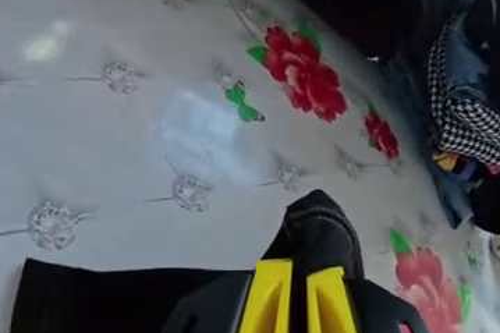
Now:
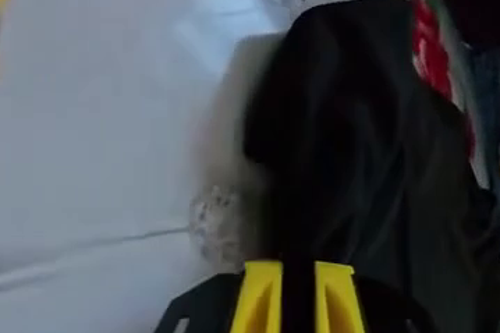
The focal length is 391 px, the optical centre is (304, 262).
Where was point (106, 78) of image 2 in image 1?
out of view
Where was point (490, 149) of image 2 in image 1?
[423, 147]
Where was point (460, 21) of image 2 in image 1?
[351, 39]
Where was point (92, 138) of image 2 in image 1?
out of view
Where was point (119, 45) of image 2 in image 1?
out of view
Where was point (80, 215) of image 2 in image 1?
out of view
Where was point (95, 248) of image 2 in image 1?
out of view
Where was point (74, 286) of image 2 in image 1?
out of view
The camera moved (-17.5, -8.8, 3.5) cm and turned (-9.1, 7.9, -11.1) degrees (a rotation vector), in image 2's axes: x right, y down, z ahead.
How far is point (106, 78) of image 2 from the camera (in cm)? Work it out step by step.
Match in image 1: out of view, so can't triangulate
Depth by eye: about 14.0 cm
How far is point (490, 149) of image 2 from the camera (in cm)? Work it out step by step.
Match in image 1: (423, 147)
Lens distortion: too large to triangulate
Depth by eye: about 70.0 cm
